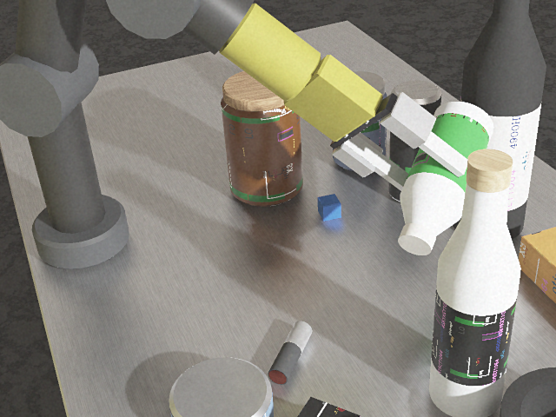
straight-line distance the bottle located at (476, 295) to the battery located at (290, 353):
193 mm.
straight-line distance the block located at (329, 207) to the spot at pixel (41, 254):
320 mm.
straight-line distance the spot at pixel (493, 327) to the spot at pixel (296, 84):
252 mm.
